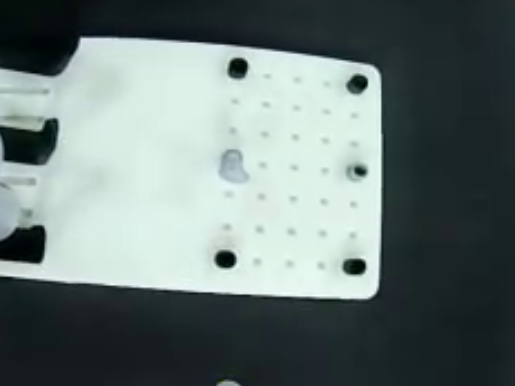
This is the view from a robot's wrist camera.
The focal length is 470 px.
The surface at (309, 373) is 0 mm above the table.
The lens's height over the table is 287 mm.
